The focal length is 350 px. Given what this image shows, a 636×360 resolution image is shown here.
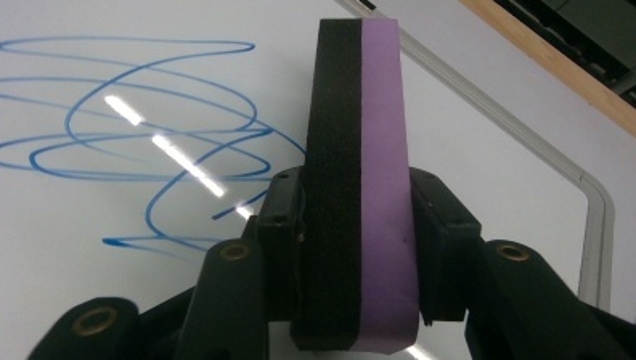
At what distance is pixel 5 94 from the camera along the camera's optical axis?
12.5cm

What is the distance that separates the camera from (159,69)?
0.151m

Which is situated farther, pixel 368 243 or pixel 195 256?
pixel 195 256

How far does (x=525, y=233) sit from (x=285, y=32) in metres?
0.166

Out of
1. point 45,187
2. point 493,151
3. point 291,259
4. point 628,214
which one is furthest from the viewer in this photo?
point 628,214

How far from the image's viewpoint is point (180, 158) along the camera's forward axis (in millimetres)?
136

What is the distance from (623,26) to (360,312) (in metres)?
1.709

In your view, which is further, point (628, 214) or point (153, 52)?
point (628, 214)

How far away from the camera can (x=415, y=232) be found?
0.079 m

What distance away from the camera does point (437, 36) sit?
249 mm

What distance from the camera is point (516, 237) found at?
178 millimetres

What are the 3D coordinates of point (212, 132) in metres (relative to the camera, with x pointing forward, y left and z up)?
(0.146, 0.044, 0.020)

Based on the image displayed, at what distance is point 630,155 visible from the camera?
10.59 inches

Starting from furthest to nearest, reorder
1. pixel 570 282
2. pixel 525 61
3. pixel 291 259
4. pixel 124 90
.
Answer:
pixel 525 61 > pixel 570 282 > pixel 124 90 > pixel 291 259

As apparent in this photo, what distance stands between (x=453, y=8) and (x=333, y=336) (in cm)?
28.7

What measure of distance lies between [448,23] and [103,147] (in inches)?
9.80

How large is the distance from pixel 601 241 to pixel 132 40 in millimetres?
264

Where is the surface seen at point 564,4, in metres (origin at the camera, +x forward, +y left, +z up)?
(1.264, -0.900, 0.643)

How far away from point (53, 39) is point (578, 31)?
1.724 metres

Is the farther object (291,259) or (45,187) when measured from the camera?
(45,187)

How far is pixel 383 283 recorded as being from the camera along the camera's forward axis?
7.4cm

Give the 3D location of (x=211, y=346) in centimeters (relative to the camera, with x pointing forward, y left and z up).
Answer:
(4.7, 1.4, -2.2)

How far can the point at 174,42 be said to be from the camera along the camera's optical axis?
160 mm
